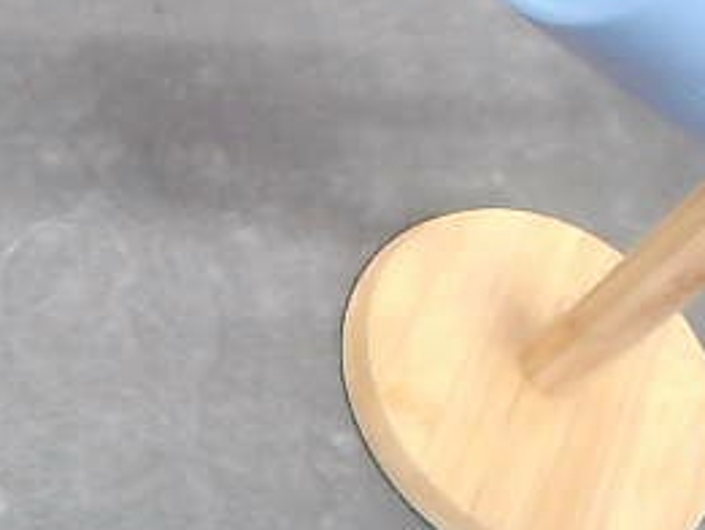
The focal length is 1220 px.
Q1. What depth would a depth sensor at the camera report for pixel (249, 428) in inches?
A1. The camera is 16.7 in from pixel (249, 428).

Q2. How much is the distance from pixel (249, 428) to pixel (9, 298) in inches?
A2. About 3.8 in apart.

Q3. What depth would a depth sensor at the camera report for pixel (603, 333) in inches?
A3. About 17.0 in.

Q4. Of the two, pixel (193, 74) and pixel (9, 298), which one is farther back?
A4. Pixel (193, 74) is more distant.

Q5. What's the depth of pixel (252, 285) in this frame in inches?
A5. 18.1 in or so.

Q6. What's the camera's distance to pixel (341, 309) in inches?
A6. Depth: 18.4 in.

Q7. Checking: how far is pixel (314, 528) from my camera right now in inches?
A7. Close to 16.3 in.

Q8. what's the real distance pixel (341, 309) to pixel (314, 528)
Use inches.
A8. I get 3.6 in.

